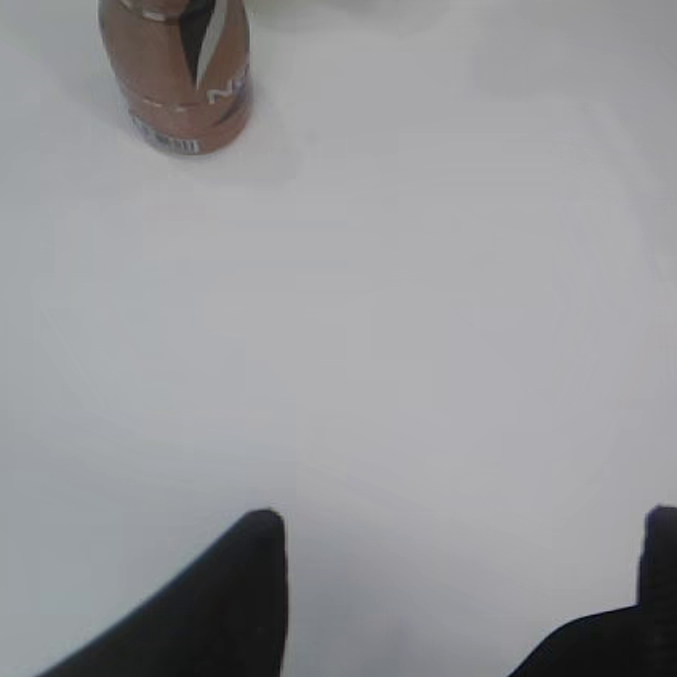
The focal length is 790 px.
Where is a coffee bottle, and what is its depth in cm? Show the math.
Position in the image: (178, 72)
Edges: (116, 77), (250, 77)
Apparent size = 250 - 116 = 134 px
True size ≈ 5.2 cm
Depth = focal length * true size / apparent size = 790 * 5.2 / 134 = 30.7 cm
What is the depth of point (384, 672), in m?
0.362
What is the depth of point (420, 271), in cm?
39.8
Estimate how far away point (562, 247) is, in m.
0.419
